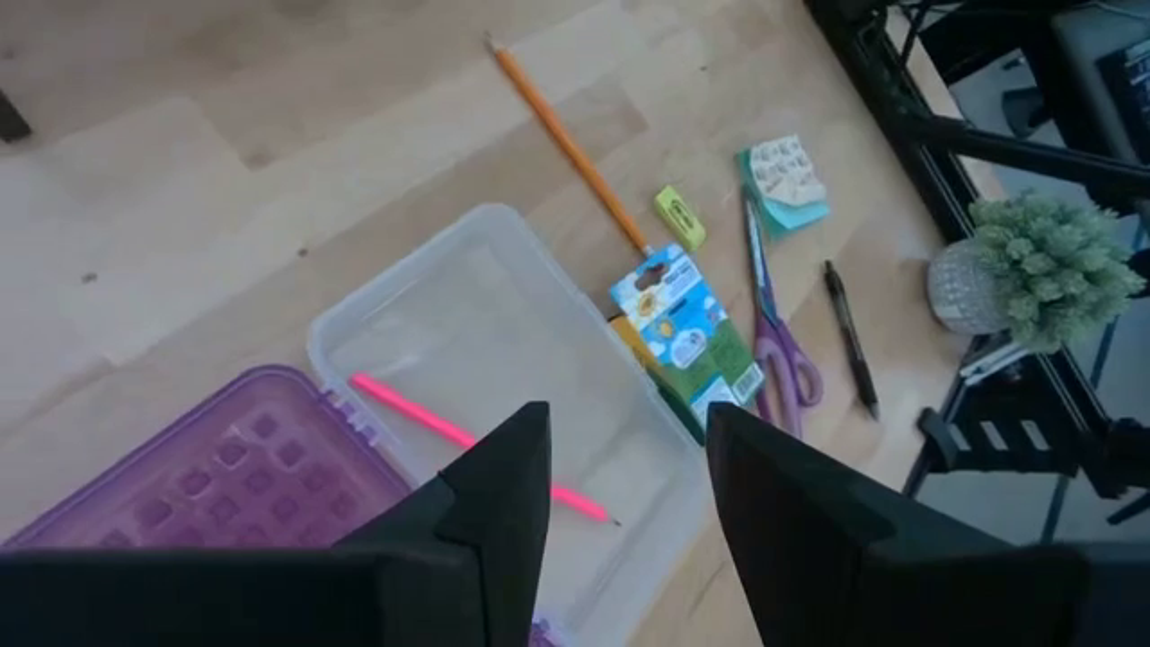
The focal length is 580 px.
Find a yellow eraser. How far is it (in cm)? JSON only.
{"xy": [672, 207], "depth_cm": 41.6}
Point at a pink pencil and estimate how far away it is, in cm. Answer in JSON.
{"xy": [428, 423], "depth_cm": 29.7}
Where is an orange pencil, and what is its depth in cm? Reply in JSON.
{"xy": [509, 63], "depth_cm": 37.3}
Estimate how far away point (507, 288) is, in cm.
33.9
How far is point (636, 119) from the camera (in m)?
0.42
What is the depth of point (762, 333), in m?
0.44
